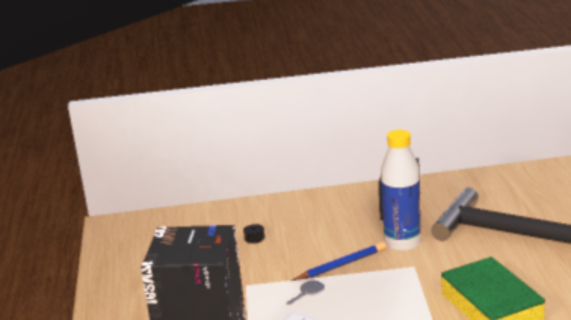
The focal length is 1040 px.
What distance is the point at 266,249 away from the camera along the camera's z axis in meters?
1.379

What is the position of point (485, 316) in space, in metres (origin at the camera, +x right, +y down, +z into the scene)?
(0.223, 0.174, 1.151)

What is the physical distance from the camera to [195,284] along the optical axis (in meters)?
0.941

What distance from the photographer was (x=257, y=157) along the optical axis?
1642 mm

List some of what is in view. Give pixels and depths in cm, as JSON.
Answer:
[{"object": "hammer", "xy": [561, 233], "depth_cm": 131.5}, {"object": "bottle", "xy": [401, 193], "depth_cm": 131.3}]

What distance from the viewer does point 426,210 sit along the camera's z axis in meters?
1.439

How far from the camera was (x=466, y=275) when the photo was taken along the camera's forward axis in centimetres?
122.1

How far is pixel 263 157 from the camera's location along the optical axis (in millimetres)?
1644

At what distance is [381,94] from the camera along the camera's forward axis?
162.2 centimetres

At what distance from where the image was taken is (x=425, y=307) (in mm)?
1220
